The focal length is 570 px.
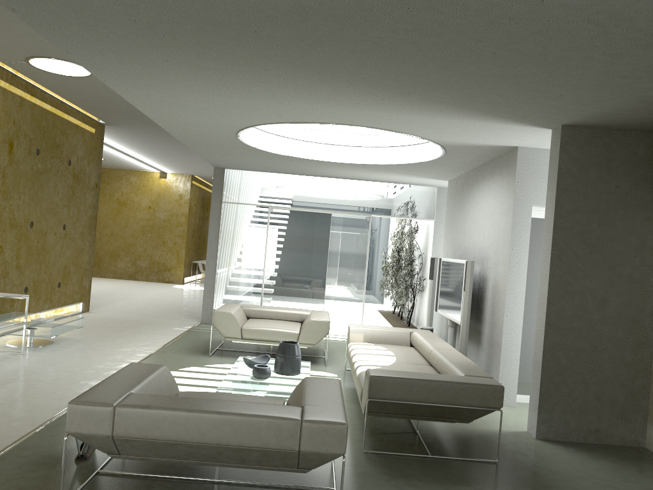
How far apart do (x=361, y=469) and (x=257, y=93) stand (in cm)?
300

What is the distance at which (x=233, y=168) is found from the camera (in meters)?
9.70

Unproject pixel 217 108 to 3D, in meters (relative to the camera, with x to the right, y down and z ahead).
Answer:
(-1.03, -1.29, 5.31)

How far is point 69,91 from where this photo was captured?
770 centimetres

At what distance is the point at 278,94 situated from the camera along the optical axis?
4628 mm

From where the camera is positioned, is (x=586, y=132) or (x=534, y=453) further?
(x=586, y=132)

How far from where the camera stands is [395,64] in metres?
3.66

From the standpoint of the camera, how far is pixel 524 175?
589 cm

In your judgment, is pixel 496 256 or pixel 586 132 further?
pixel 496 256

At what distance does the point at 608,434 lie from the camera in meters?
4.85

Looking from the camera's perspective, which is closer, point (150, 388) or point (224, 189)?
point (150, 388)

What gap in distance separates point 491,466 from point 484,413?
0.37m

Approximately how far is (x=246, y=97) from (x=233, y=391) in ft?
8.21

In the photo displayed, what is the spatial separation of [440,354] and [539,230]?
1873 millimetres

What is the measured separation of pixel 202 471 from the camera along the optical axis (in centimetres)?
359

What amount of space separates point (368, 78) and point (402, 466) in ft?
8.99

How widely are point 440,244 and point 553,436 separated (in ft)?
17.4

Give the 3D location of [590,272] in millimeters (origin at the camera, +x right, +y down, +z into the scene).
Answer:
(2262, 238, 4852)

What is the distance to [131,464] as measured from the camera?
11.8ft

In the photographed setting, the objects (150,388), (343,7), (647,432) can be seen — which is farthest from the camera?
(647,432)

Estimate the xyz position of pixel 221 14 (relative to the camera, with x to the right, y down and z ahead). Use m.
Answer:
(-0.57, -1.25, 3.08)

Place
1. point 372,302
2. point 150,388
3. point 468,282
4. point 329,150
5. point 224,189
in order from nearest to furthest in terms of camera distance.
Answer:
point 150,388 → point 468,282 → point 329,150 → point 224,189 → point 372,302

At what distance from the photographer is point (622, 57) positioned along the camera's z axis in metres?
3.21
